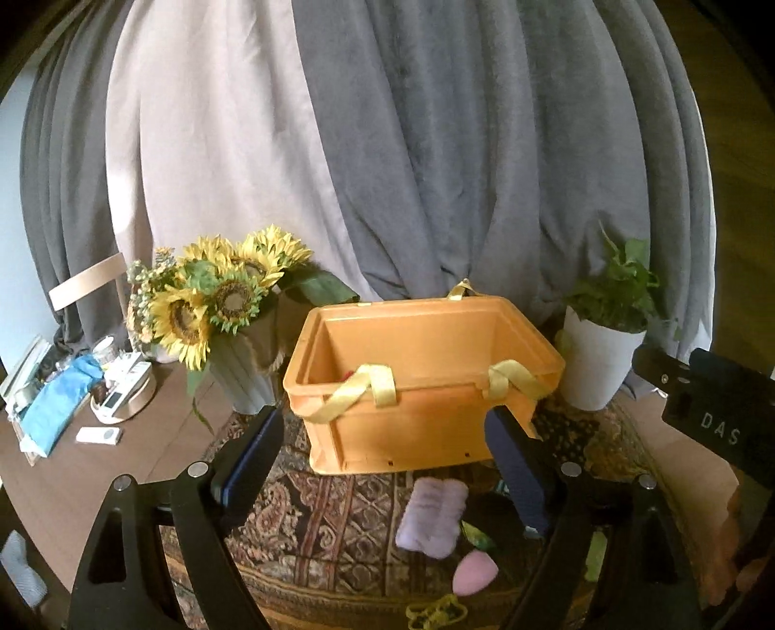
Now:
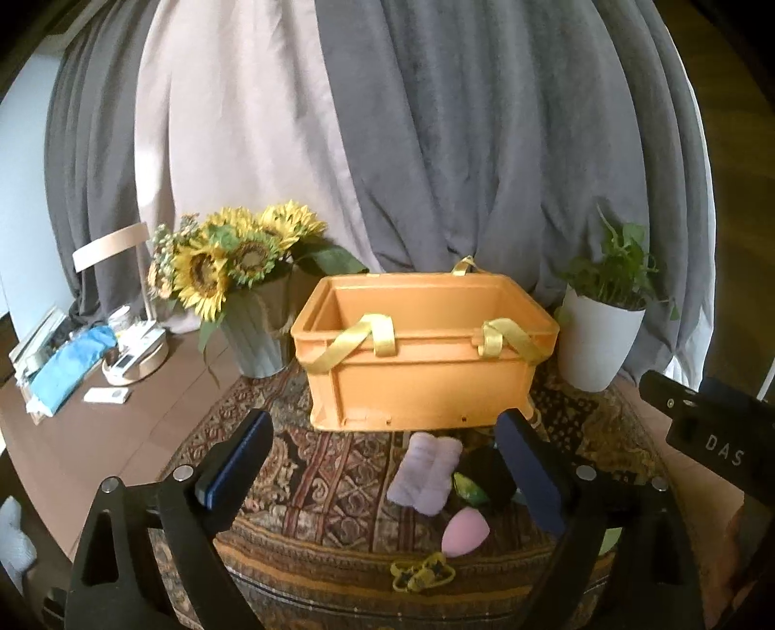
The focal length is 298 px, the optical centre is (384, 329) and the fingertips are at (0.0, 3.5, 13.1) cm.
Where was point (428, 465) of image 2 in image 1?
[435, 514]
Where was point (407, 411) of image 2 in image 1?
[409, 451]
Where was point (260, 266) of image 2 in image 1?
[244, 311]
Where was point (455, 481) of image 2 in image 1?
[463, 528]
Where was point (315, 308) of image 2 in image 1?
[307, 350]
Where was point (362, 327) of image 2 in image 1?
[360, 379]
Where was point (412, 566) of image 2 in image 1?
[426, 608]
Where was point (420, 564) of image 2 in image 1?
[433, 606]
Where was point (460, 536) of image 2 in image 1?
[470, 577]
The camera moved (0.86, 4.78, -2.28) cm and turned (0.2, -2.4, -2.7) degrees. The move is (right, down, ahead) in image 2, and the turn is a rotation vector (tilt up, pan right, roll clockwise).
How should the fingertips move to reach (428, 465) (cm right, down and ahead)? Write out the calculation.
In image 1: (435, 514)
Lens distortion: too large to triangulate
Depth ≈ 25.9 cm
Right of the camera ≈ 4.2 cm
Down from the camera ≈ 12.9 cm
From the fingertips = (right, down, depth) - fingertips = (4.2, 12.9, 25.9) - (0.0, 3.5, 13.1) = (4.2, 9.4, 12.8) cm
Between the fingers? no
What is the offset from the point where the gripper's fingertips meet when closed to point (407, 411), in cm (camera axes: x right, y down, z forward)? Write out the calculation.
In image 1: (409, 451)
Lens distortion: too large to triangulate
Depth ≈ 35.5 cm
Right of the camera ≈ 2.8 cm
Down from the camera ≈ 10.0 cm
From the fingertips = (right, down, depth) - fingertips = (2.8, 10.0, 35.5) - (0.0, 3.5, 13.1) = (2.8, 6.5, 22.4) cm
Between the fingers? no
